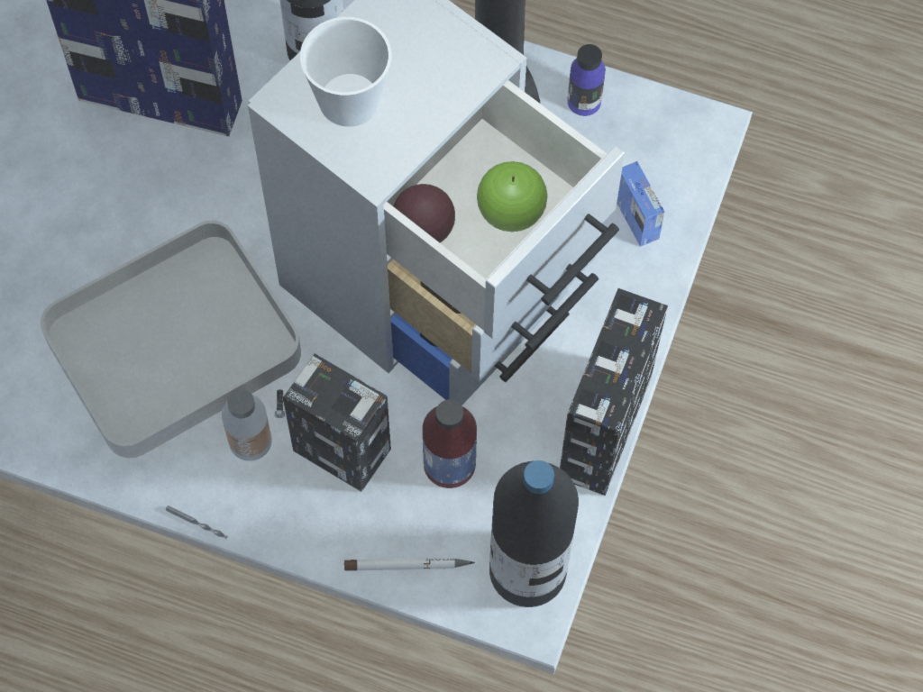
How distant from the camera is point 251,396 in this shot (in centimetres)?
225.4

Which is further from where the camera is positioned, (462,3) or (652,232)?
(462,3)

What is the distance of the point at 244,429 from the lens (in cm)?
227.0

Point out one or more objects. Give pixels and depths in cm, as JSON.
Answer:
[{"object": "ball", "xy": [428, 209], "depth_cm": 209.0}]

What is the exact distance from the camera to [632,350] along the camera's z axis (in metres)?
2.189

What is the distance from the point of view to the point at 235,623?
290.3 cm

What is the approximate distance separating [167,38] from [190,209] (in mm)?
235

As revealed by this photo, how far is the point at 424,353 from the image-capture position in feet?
7.553

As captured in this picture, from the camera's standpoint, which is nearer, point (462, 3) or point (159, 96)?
point (159, 96)

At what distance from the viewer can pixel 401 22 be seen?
2.101 meters

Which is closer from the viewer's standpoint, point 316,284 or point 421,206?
point 421,206

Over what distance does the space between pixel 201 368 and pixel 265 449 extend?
13.3 cm

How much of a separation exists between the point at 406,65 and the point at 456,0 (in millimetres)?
1286

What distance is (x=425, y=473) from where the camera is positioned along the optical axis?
2.342 m

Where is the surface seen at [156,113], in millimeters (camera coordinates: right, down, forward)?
(-379, -288, 2521)

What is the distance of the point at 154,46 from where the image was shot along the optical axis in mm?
2369

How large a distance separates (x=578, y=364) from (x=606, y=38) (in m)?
1.049

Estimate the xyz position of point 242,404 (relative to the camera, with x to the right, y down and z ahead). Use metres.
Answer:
(-0.242, 0.064, 2.250)
